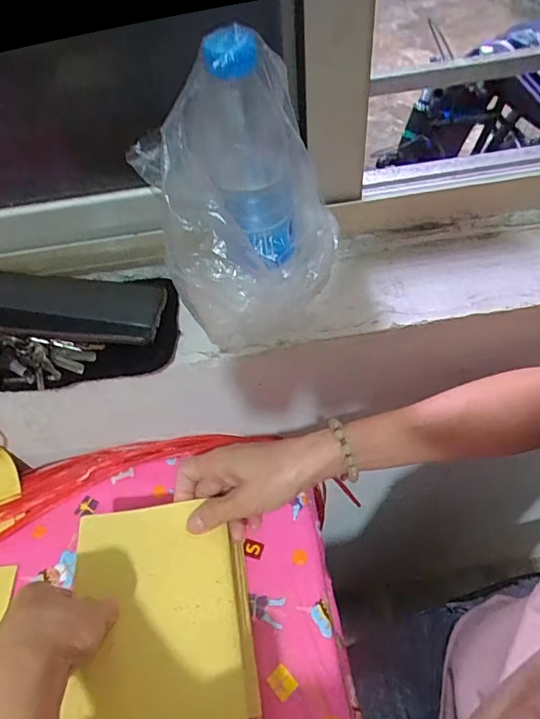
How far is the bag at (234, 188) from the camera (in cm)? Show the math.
Edges: (199, 50), (291, 329)
Actual size ≈ 21.4 cm
Size in pixels = √((291 - 199)² + (329 - 50)²) = 294 px
Focal length ≈ 480 px
Distance = focal length × actual size / size in pixels = 480 × 21.4 / 294 = 34.9 cm
